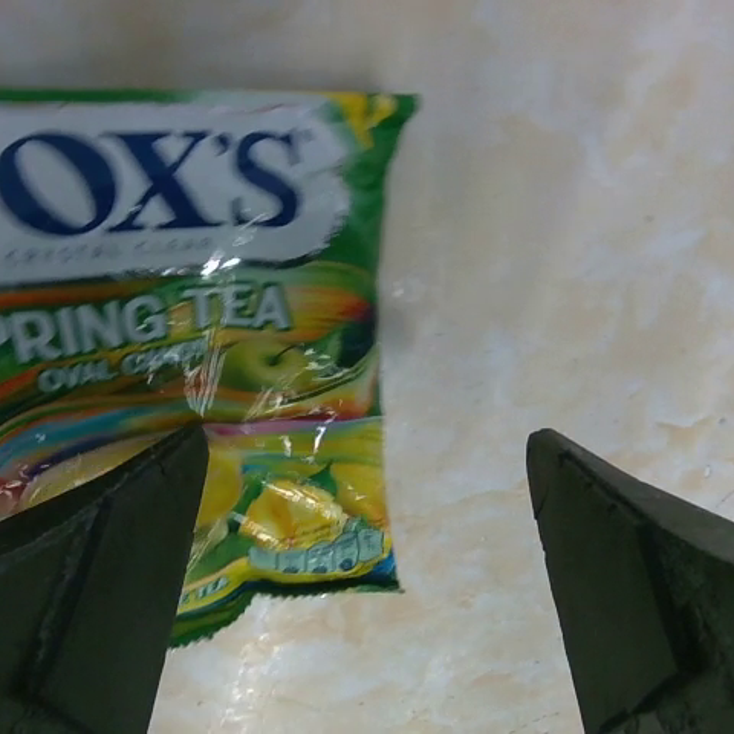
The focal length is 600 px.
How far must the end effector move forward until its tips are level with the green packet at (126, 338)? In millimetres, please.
6 mm
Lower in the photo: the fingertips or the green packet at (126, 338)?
the fingertips
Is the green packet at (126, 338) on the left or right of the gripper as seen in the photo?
left
